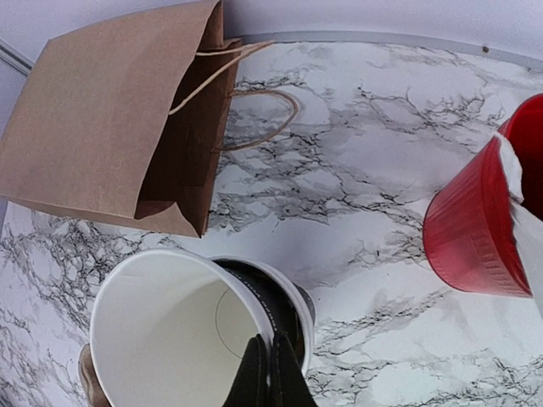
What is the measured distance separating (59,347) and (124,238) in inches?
8.46

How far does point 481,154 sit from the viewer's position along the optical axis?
0.13 metres

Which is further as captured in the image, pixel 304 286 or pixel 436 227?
pixel 304 286

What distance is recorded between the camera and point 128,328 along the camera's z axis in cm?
11.8

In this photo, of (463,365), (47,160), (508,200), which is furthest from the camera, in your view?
(47,160)

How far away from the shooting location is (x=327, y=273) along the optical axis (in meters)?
0.25

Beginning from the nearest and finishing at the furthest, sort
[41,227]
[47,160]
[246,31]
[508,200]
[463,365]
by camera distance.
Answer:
[508,200]
[463,365]
[47,160]
[246,31]
[41,227]

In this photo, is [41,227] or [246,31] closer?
[246,31]

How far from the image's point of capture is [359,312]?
0.779ft

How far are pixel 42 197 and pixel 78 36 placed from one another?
0.26 metres

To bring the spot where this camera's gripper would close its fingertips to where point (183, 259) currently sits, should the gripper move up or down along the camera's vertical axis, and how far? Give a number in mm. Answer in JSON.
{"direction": "up", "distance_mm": 29}

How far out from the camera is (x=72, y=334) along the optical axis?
31.9cm

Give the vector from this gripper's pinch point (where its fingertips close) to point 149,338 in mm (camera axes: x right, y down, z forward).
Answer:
(-57, 15, 31)

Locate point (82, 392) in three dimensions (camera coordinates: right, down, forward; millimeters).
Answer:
(-254, 266, 293)

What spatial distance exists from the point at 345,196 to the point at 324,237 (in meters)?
0.04

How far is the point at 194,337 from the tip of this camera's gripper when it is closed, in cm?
6.9

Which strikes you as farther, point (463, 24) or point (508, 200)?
point (463, 24)

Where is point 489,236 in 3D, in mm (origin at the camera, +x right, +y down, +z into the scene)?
(106, 17, 109)

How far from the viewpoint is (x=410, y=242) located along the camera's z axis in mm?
240

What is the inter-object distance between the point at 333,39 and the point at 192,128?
0.680 ft

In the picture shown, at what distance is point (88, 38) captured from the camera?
30.5 cm

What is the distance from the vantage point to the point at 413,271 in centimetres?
23.3

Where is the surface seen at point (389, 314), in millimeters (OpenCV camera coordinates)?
(110, 99, 229)

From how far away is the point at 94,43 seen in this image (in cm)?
29.7

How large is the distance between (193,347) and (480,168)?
0.582ft

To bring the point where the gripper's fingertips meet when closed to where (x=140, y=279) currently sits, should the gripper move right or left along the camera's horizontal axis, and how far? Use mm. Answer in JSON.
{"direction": "left", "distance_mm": 55}

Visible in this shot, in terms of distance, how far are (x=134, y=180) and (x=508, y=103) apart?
38.4 cm
